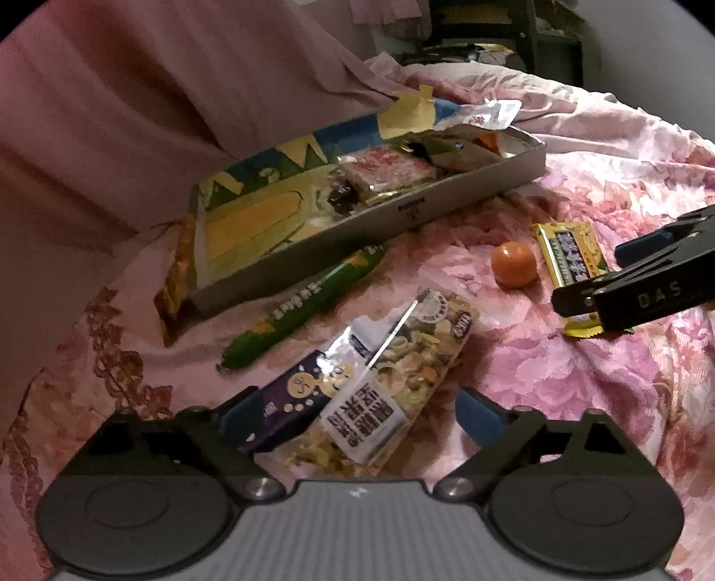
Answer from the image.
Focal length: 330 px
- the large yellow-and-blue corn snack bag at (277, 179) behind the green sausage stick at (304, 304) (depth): 167 mm
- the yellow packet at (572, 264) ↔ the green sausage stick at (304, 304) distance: 196 mm
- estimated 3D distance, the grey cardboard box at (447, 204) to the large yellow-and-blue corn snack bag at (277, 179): 232 mm
